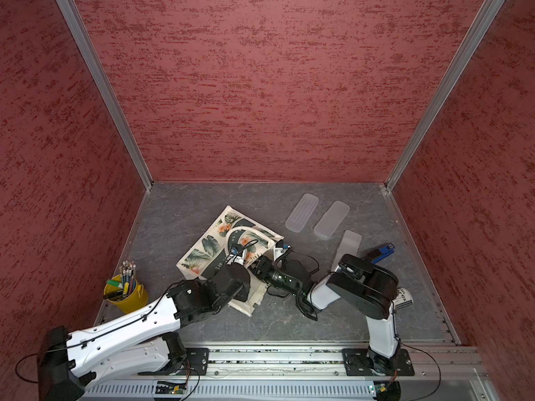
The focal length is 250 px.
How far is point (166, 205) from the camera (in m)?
1.154
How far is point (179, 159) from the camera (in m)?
1.157
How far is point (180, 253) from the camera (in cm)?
99.1
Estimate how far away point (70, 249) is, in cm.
75.6
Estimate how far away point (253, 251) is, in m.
0.776
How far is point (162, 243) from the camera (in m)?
1.026
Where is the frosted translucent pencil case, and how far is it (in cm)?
(328, 224), 107.6 cm
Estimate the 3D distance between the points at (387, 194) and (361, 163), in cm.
22.9
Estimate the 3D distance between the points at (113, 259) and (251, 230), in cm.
57.7
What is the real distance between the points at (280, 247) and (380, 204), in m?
0.615
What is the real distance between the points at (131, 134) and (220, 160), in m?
0.383
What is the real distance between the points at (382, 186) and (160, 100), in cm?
108.1
